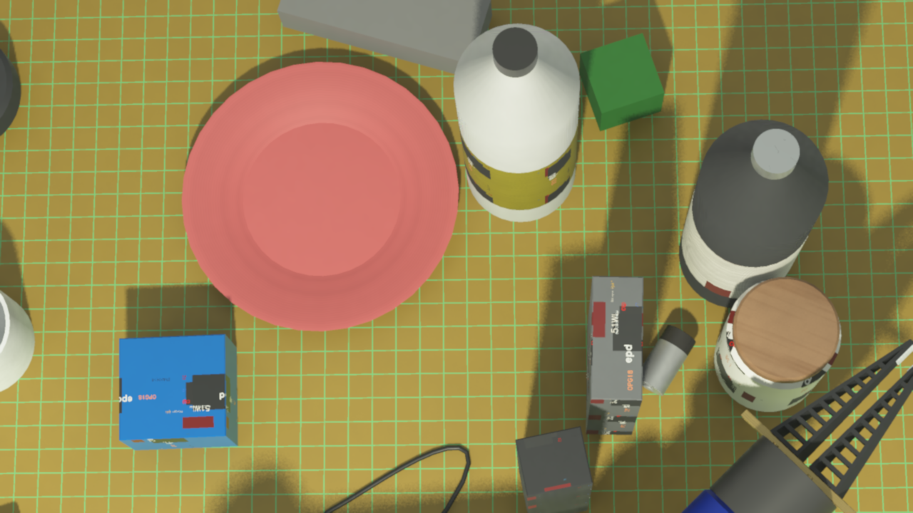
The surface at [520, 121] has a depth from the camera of 4.7 feet.
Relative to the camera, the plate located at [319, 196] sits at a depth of 5.5 feet.
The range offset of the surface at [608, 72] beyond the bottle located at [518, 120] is 0.7 feet.
